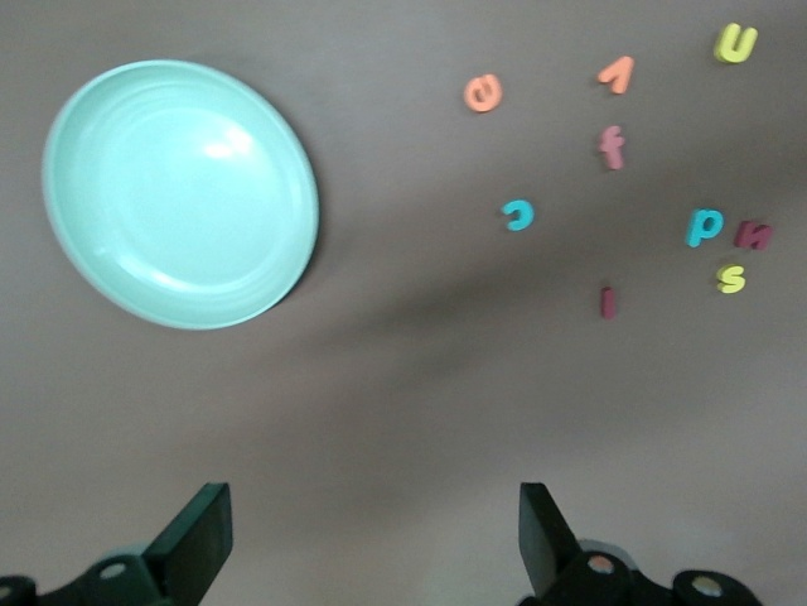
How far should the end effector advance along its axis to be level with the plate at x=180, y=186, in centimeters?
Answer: 22.6
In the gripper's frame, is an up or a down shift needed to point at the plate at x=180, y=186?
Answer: up
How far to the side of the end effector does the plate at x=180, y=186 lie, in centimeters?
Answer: left 16.6
